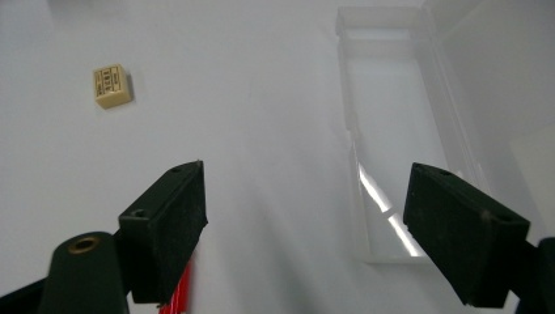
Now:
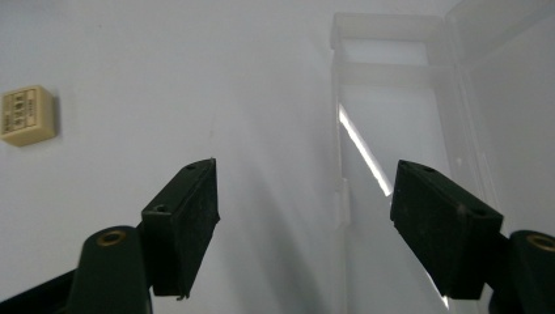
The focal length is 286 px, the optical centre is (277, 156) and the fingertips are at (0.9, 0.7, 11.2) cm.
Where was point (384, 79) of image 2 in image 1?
[378, 53]
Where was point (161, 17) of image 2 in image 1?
[203, 17]
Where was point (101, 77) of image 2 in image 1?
[162, 61]
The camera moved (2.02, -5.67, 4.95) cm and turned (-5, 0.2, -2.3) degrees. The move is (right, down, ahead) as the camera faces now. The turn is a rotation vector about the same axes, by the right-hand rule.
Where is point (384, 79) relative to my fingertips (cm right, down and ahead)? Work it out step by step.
In image 1: (378, 53)
Lens distortion: small
Without the rotation = (378, 53) rotated by (5, -0.2, 2.3) degrees = (385, 28)
Shift in y = 28 − 79 = -51 px
Pixels from centre = 28 − 156 = -128 px
Depth = (focal length × move down − pixels from centre × move ahead) ÷ shift = (286 × (-5.67) − (-128) × 4.95) ÷ (-51) = (-1621.62 − (-633.6)) ÷ (-51) = -988.02 ÷ (-51) = 19.4 cm
Right of the camera = (x − centre x) × depth ÷ focal length = (384 − 277) × 19.4 ÷ 286 = 7.3 cm
Down from the camera = (y − centre y) × depth ÷ focal length = (79 − 156) × 19.4 ÷ 286 = -5.2 cm
From the fingertips = (right, down, depth) − fingertips = (7.3, -5.2, 19.4) − (0.9, 0.7, 11.2) = (6.4, -5.9, 8.2) cm
Between the fingers? no
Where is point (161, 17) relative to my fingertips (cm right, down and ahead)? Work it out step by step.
In image 1: (203, 17)
Lens distortion: small
Without the rotation = (203, 17) rotated by (5, -0.2, 2.3) degrees = (205, -19)
Shift in x = 205 − 161 = 44 px
Pixels from centre = 205 − 277 = -72 px
Depth = (focal length × move right − pixels from centre × move ahead) ÷ shift = (286 × 2.02 − (-72) × 4.95) ÷ 44 = (577.72 − (-356.4)) ÷ 44 = 934.12 ÷ 44 = 21.2 cm
Right of the camera = (x − centre x) × depth ÷ focal length = (161 − 277) × 21.2 ÷ 286 = -8.6 cm
Down from the camera = (y − centre y) × depth ÷ focal length = (17 − 156) × 21.2 ÷ 286 = -10.3 cm
From the fingertips = (right, down, depth) − fingertips = (-8.6, -10.3, 21.2) − (0.9, 0.7, 11.2) = (-9.5, -11.0, 10.0) cm
Between the fingers? no
